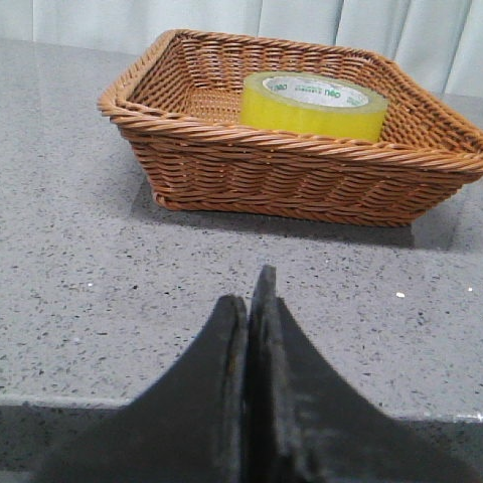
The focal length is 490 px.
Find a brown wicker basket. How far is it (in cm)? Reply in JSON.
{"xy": [313, 175], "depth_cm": 28.3}
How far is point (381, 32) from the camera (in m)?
0.732
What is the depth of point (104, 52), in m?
0.710
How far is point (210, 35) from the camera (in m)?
0.550
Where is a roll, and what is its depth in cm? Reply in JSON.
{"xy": [289, 101], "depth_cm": 34.1}
